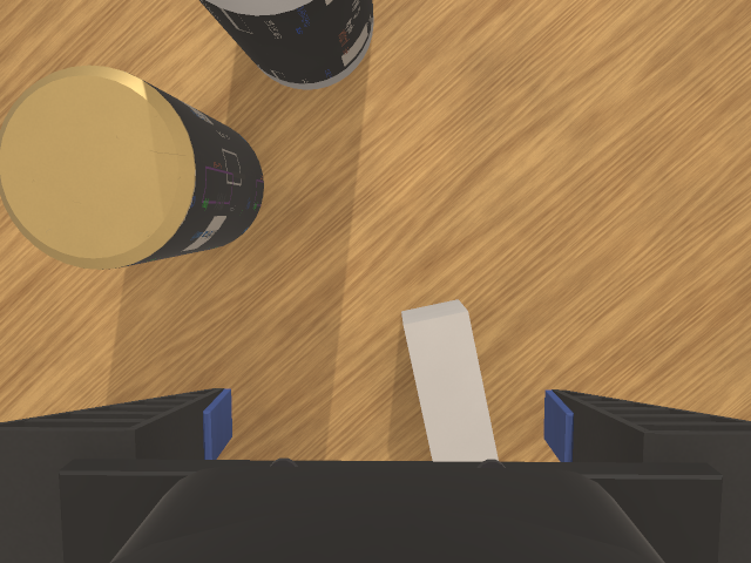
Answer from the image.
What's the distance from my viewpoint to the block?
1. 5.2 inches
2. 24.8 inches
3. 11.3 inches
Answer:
3
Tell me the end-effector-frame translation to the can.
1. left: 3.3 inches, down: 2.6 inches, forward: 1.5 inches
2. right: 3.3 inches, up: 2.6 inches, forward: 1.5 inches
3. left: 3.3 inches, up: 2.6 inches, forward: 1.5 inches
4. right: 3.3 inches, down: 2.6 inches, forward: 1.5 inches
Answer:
3
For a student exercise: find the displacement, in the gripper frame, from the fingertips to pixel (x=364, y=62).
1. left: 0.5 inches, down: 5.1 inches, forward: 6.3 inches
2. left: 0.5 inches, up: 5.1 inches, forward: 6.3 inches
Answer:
2
